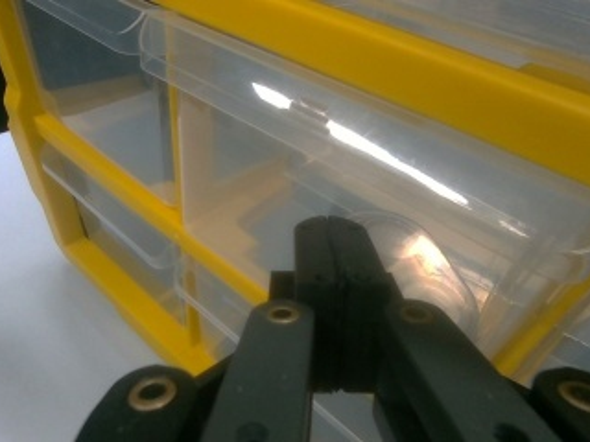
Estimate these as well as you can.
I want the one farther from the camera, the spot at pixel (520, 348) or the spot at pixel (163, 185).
spot at pixel (163, 185)
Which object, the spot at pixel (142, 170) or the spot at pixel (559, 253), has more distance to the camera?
spot at pixel (142, 170)
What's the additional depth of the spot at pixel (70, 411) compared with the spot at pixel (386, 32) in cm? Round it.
14
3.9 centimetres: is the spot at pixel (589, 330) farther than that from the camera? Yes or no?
Yes.
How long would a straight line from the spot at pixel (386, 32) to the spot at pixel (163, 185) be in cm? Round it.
12
